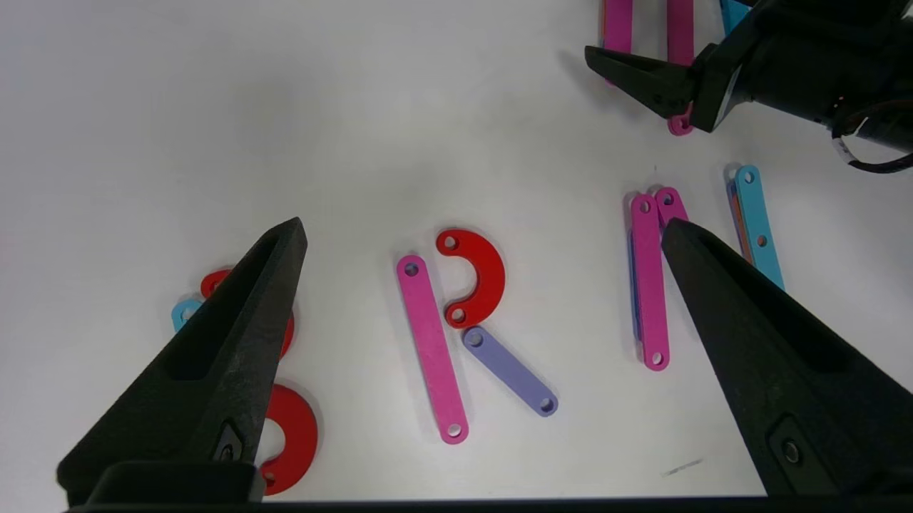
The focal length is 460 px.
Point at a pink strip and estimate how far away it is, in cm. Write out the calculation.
Position in the image: (416, 291)
Opposite edges: (408, 255), (457, 443)
Span in pixels = √((457 − 408)² + (443 − 255)²) = 194 px
Real span ≈ 13.2 cm
Depth = focal length × real span / span in pixels = 460 × 13.2 / 194 = 31.3 cm
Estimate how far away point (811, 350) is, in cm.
8.1
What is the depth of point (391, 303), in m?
0.314
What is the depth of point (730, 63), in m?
0.255
